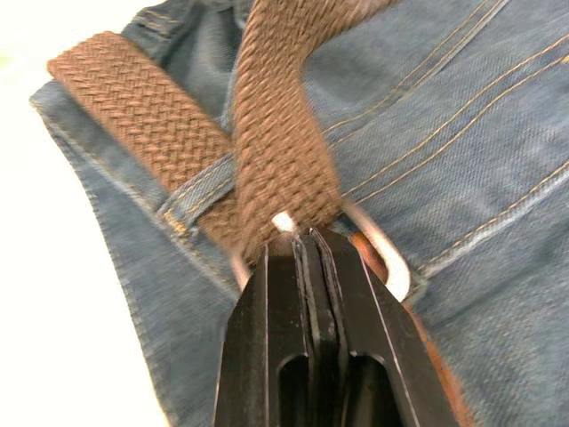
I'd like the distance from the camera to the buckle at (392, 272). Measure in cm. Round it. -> approximately 10 cm
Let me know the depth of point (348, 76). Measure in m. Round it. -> approximately 0.17 m
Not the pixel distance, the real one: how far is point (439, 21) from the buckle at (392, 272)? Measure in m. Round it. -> approximately 0.14 m
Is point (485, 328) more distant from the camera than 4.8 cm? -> yes
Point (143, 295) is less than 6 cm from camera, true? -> no
